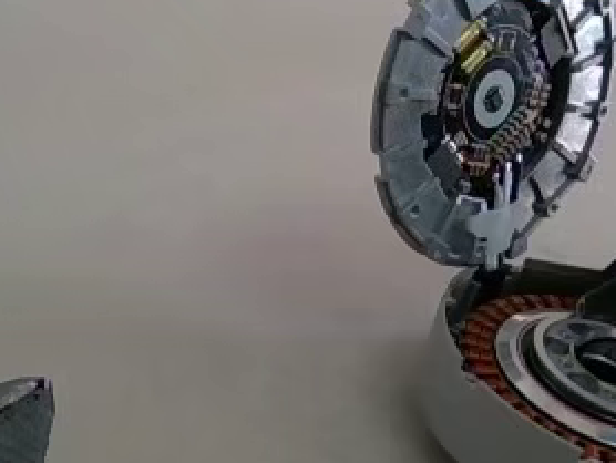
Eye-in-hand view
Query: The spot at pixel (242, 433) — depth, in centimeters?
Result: 21.0 cm
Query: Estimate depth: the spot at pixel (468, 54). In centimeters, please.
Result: 21.8 cm
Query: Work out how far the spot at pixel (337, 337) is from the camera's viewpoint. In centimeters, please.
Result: 25.2 cm
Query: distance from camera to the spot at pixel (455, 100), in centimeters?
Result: 22.4 cm
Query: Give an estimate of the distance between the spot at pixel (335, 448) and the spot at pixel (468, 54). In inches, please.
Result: 4.0 in
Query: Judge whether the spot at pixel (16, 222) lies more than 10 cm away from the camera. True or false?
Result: true
